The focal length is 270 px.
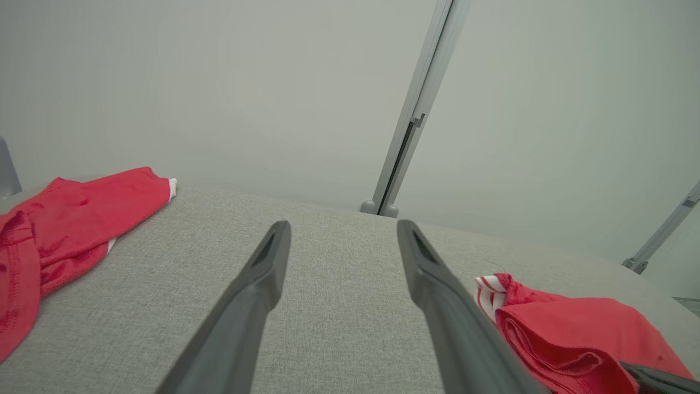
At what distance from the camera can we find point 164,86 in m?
0.574

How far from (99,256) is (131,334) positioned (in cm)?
9.0

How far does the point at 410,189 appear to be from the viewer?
76.1 cm

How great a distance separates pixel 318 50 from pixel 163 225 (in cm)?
48.1

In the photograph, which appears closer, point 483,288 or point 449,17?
point 483,288

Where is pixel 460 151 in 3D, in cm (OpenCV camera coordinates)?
(29.2, -15.7, 71.5)

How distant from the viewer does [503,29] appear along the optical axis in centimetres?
58.2

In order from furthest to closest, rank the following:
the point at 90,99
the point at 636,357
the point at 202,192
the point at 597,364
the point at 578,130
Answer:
1. the point at 578,130
2. the point at 90,99
3. the point at 202,192
4. the point at 636,357
5. the point at 597,364

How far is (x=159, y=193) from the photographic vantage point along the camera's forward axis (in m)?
0.322

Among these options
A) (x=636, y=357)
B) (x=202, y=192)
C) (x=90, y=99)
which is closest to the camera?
(x=636, y=357)

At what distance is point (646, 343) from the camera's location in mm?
263

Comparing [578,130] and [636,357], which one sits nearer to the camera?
[636,357]

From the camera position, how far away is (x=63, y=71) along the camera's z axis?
0.531 metres

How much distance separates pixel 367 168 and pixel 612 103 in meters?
0.673

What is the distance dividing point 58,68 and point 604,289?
1.129 meters

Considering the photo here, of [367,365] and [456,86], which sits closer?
[367,365]

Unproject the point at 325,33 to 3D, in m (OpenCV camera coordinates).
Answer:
(-0.054, -0.373, 0.558)

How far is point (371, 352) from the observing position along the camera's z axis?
212 mm

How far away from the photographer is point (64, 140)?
0.602m

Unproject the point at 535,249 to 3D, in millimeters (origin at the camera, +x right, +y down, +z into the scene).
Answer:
(342, 73, 489)

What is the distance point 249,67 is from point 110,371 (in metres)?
0.590

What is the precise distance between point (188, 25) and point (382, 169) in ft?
1.745

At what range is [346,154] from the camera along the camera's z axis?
0.694 meters
